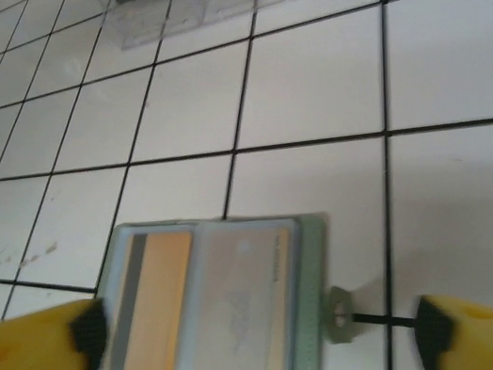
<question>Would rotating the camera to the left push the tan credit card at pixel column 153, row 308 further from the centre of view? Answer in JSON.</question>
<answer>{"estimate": "no"}</answer>
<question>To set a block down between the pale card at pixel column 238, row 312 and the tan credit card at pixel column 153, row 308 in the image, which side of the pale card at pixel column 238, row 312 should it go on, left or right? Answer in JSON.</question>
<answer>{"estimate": "left"}</answer>
